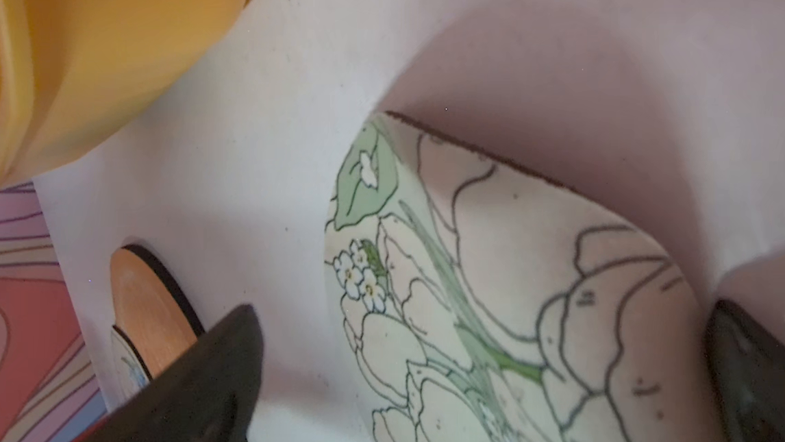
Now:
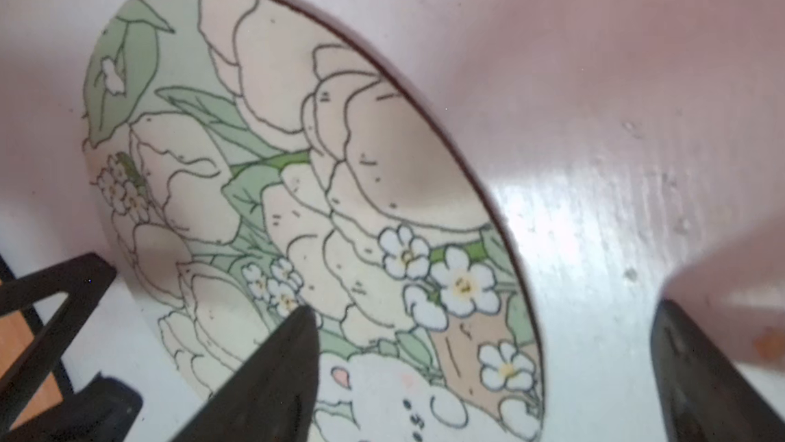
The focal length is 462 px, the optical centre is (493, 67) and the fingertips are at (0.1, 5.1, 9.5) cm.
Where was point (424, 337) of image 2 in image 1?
out of view
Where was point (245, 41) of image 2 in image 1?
[467, 212]
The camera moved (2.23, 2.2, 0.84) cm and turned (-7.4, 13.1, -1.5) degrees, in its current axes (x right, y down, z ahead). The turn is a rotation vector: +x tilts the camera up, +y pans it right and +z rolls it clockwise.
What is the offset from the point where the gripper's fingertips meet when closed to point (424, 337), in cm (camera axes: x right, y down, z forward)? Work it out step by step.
Match in image 1: out of view, so can't triangulate
Estimated depth: about 12.5 cm
Right of the camera: about -1.9 cm
Down from the camera: about 6.8 cm
From the fingertips = (right, down, depth) - fingertips = (-1.9, 6.8, 12.5) - (0.1, 5.1, 9.5) = (-2.0, 1.7, 3.0) cm
Between the fingers? no
